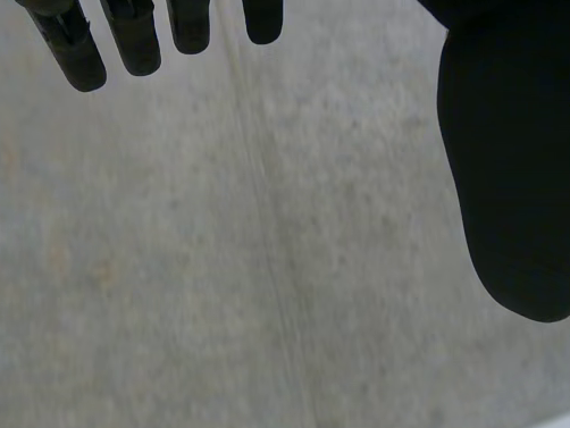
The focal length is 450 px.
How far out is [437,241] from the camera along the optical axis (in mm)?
776

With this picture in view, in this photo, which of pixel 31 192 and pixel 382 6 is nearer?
pixel 31 192

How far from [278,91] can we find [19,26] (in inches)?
15.51

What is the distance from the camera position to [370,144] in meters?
0.769

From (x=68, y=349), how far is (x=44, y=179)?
0.769 feet

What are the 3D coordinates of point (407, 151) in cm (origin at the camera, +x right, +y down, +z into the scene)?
(21.5, -11.0, 78.7)

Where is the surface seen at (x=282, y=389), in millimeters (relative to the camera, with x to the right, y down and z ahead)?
(-4, 262, 663)

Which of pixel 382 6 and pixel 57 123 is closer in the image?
pixel 57 123

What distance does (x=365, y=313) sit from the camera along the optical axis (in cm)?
71.8

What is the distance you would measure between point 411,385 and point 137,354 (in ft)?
1.409

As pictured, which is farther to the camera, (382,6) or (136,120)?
(382,6)

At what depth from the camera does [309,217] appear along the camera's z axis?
717 millimetres

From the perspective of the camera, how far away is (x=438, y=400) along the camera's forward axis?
0.730 metres

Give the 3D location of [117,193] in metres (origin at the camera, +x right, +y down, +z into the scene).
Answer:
(-0.242, -0.030, 0.639)

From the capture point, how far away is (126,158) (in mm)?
650

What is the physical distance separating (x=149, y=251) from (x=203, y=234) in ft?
0.269

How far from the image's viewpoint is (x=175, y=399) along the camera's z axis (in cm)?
61.9

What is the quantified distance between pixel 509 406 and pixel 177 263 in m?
0.610

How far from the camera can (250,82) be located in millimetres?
724

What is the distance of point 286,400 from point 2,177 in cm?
51.1

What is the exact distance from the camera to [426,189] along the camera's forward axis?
2.582 feet
